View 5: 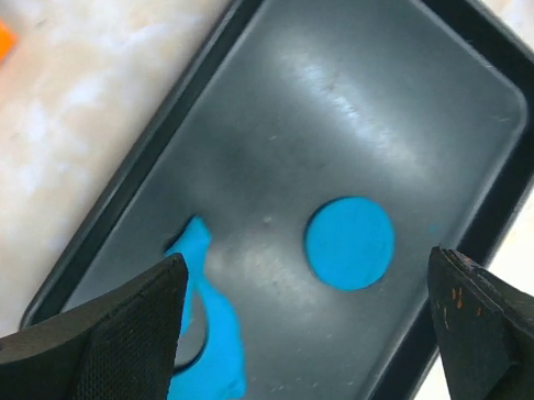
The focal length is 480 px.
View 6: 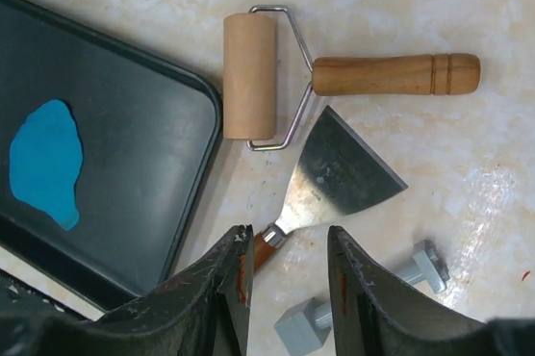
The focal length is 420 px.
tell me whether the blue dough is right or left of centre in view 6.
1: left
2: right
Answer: 1: left
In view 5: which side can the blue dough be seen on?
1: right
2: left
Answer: 1: right
